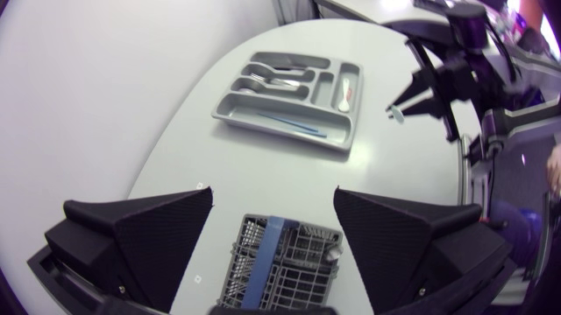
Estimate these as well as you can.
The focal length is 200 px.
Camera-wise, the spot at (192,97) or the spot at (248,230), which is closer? spot at (248,230)
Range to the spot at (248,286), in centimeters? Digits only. 14.9
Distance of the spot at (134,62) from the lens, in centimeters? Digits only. 46.1
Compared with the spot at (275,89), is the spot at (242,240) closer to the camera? Yep.
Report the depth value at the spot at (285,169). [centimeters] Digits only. 44.1
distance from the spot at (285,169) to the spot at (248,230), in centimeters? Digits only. 19.1
